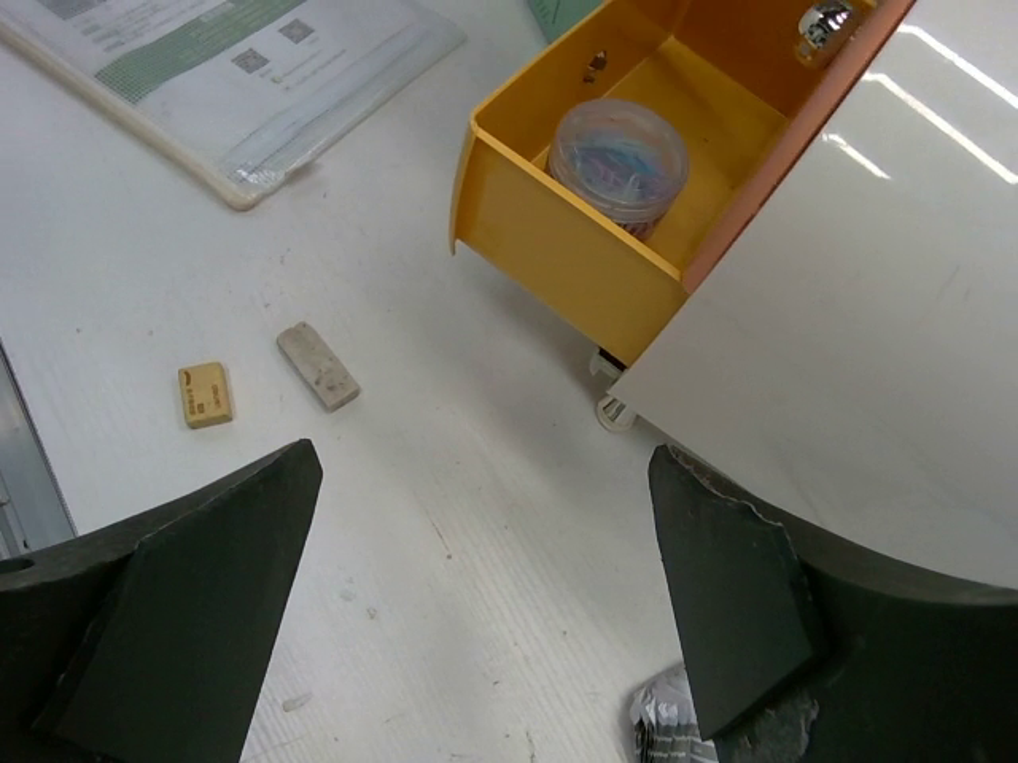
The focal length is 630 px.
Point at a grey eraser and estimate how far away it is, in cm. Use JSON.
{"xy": [303, 345], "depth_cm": 35.6}
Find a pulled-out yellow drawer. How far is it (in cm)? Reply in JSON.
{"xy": [711, 64], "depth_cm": 36.9}
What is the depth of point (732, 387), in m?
0.233
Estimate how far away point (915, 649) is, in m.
0.055
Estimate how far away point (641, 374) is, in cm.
25.2
